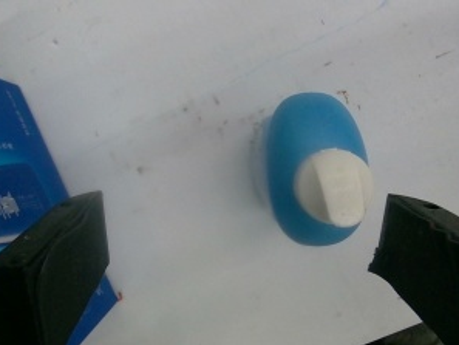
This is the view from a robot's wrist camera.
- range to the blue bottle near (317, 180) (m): 0.14
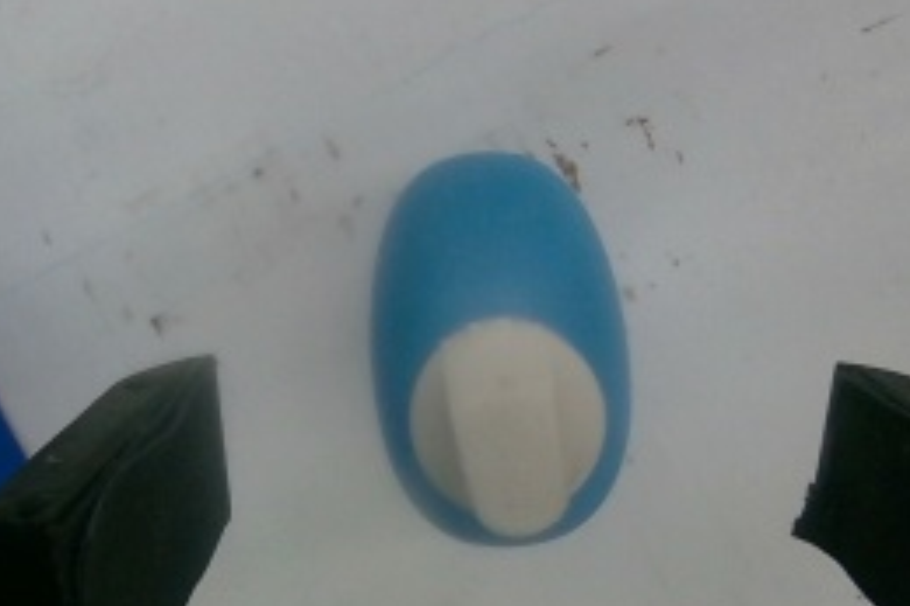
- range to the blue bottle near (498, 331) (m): 0.13
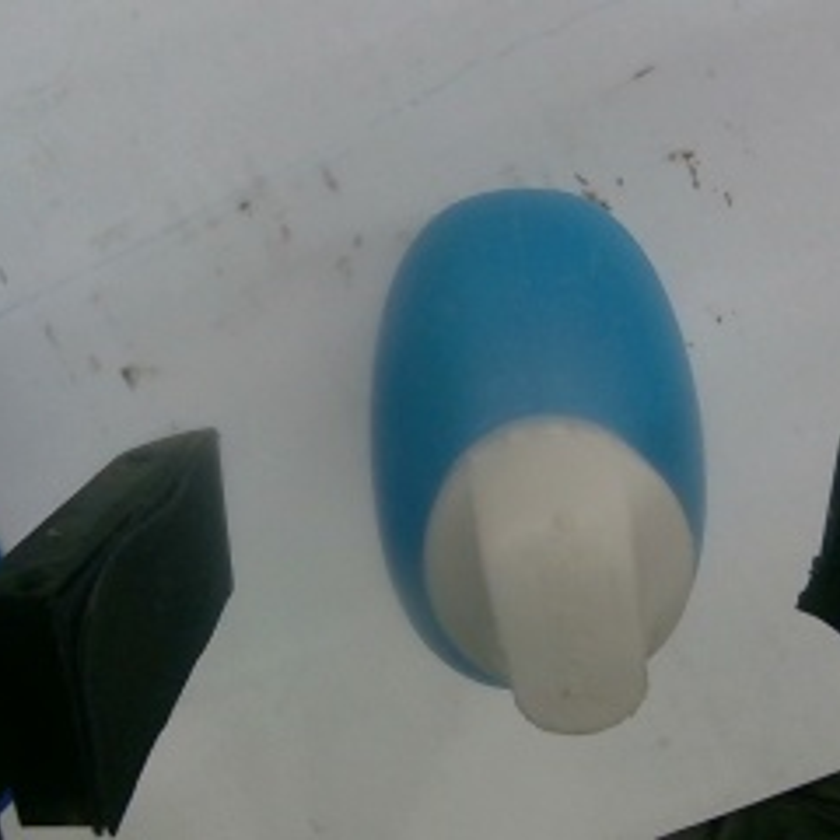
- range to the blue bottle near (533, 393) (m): 0.10
